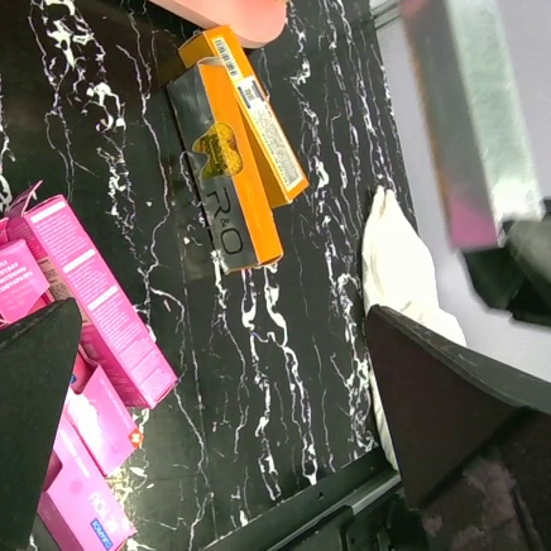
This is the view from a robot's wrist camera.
Operator: Is the pink box at (82, 513) right of the gripper or left of it?
Robot: Left
Operator: Would the gripper still be short of the orange box at (202, 95) after advancing 30 inches in the direction it points? Reply YES or NO.
Robot: NO
Operator: Ignoring left-right and up-down, how far ahead of the fingers along the gripper's pointing direction is the silver box at (475, 124)? In inches, please.
Robot: Roughly 6.6 inches
Operator: How far is the orange box at (202, 95) displaced sideways from the gripper fingers? In inches, please.
Robot: 1.0 inches left
Operator: what's the side-to-side gap from the fingers to the silver box at (475, 124)
In inches, please.
Robot: 5.8 inches right
